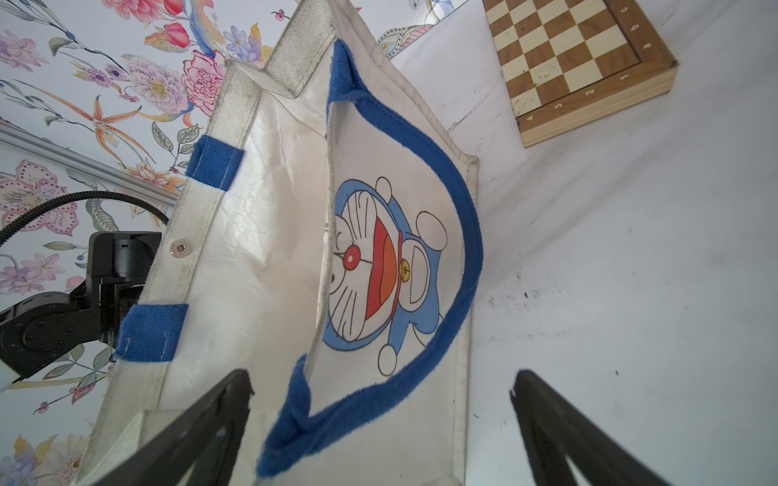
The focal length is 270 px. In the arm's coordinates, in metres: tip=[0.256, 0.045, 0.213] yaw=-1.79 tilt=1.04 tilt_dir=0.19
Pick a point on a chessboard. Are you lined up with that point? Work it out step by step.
Chessboard: at (584, 56)
Going straight down, the gripper lands at: (508, 381)
Error right in the image ≈ 0.129 m
Error up in the image ≈ 0.273 m
Image right, in the arm's axes = (cos(yaw), sin(yaw)) = (cos(-1.79), sin(-1.79)) = (-0.217, -0.976)
Image up, in the arm's axes = (-sin(yaw), cos(yaw)) = (0.976, -0.217)
Move = error right · image right + error up · image up = 0.129 · (-0.217, -0.976) + 0.273 · (0.976, -0.217) = (0.238, -0.185) m
Target = tip + move = (0.256, 0.045) + (0.238, -0.185) = (0.494, -0.140) m
Distance to move = √(0.238² + (-0.185)²) = 0.301 m
Lined up (within 0.02 m)? 0.301 ≥ 0.02, so no
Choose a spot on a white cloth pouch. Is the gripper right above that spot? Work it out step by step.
White cloth pouch: at (276, 186)
Going straight down, the gripper lands at: (508, 381)
Error right in the image ≈ -0.154 m
Error up in the image ≈ 0.160 m
Image right, in the arm's axes = (cos(yaw), sin(yaw)) = (cos(-1.79), sin(-1.79)) = (-0.217, -0.976)
Image up, in the arm's axes = (-sin(yaw), cos(yaw)) = (0.976, -0.217)
Move = error right · image right + error up · image up = -0.154 · (-0.217, -0.976) + 0.160 · (0.976, -0.217) = (0.190, 0.116) m
Target = tip + move = (0.256, 0.045) + (0.190, 0.116) = (0.446, 0.161) m
Distance to move = √(0.190² + 0.116²) = 0.223 m
Lined up (within 0.02 m)? 0.223 ≥ 0.02, so no
